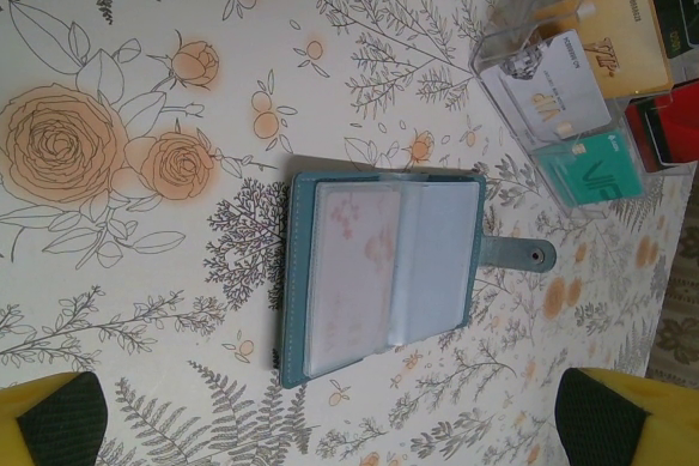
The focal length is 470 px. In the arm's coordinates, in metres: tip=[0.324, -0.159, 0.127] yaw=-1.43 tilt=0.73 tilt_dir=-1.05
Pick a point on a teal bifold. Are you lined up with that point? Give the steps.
Teal bifold: pixel (388, 270)
Spot straight below the gripper: (141, 268)
Gap right in the image ≈ 0.126 m
Gap up in the image ≈ -0.025 m
Image right, in the arm's axes = (cos(yaw), sin(yaw)) = (cos(-1.43), sin(-1.43)) = (0.140, -0.990)
Image up, in the arm's axes = (-sin(yaw), cos(yaw)) = (0.990, 0.140)
Move = gap right × image right + gap up × image up = 0.126 × (0.140, -0.990) + (-0.025) × (0.990, 0.140) = (-0.007, -0.128) m
Target = tip + move = (0.324, -0.159) + (-0.007, -0.128) = (0.317, -0.287) m
Distance to move = √((-0.007)² + (-0.128)²) = 0.128 m
Lined up (within 0.02 m)? 0.128 ≥ 0.02, so no
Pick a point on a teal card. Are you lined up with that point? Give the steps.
Teal card: pixel (591, 167)
Spot straight below the gripper: (141, 268)
Gap right in the image ≈ 0.317 m
Gap up in the image ≈ 0.020 m
Image right, in the arm's axes = (cos(yaw), sin(yaw)) = (cos(-1.43), sin(-1.43)) = (0.140, -0.990)
Image up, in the arm's axes = (-sin(yaw), cos(yaw)) = (0.990, 0.140)
Move = gap right × image right + gap up × image up = 0.317 × (0.140, -0.990) + 0.020 × (0.990, 0.140) = (0.064, -0.311) m
Target = tip + move = (0.324, -0.159) + (0.064, -0.311) = (0.388, -0.470) m
Distance to move = √(0.064² + (-0.311)²) = 0.318 m
Lined up (within 0.02 m)? 0.318 ≥ 0.02, so no
